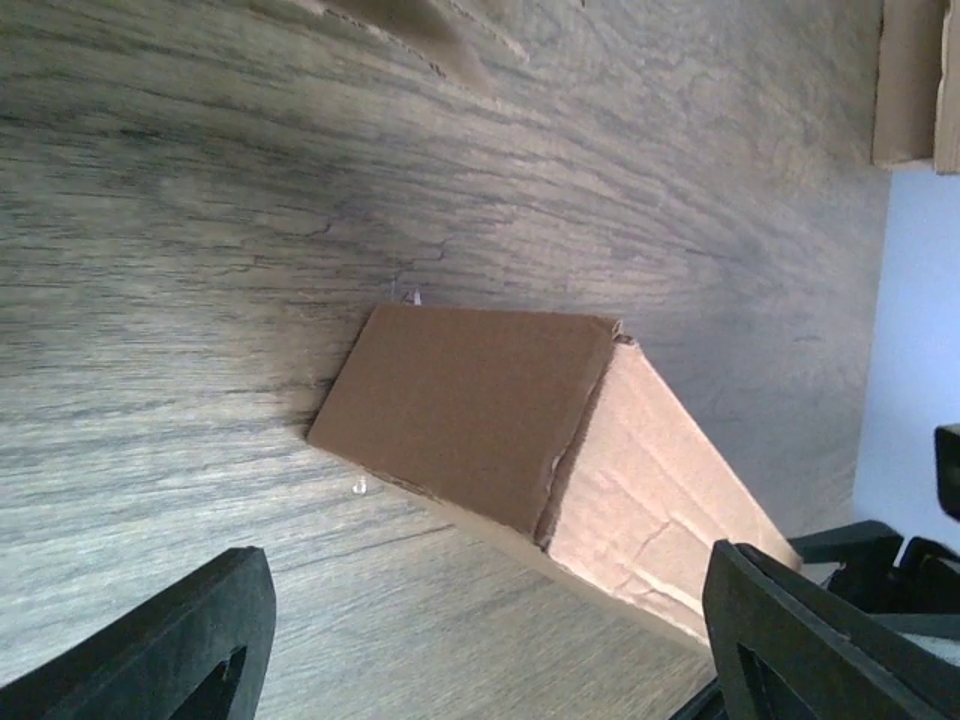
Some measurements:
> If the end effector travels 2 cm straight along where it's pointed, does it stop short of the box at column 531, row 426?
Yes.
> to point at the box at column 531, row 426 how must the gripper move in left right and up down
Right 0.9 cm, then up 0.7 cm.
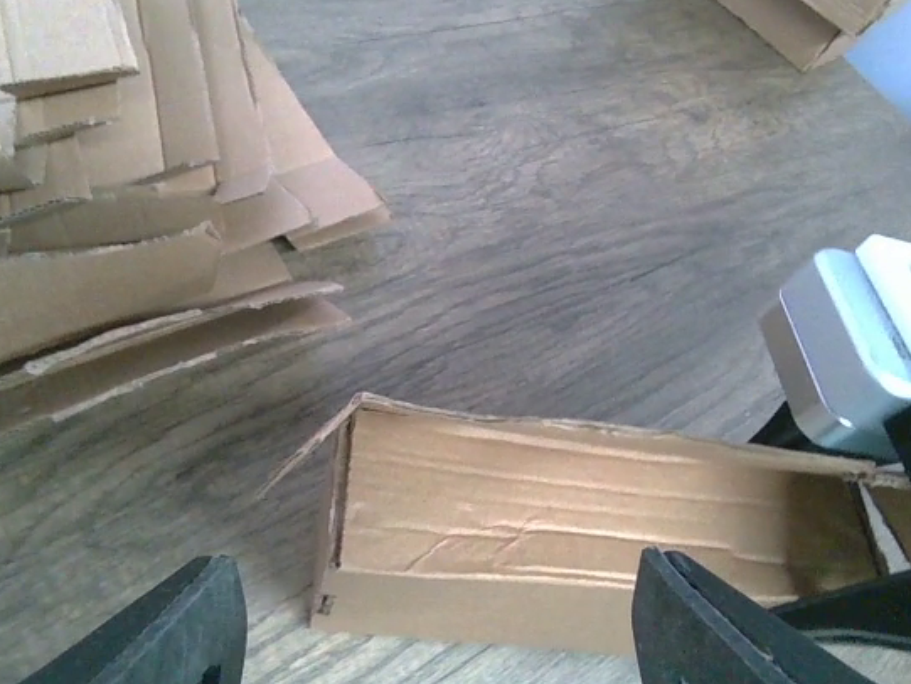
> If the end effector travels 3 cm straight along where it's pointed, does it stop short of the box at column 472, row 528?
Yes.
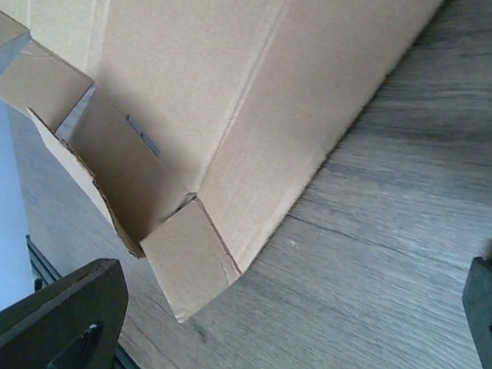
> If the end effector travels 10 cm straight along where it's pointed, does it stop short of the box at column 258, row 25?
No.
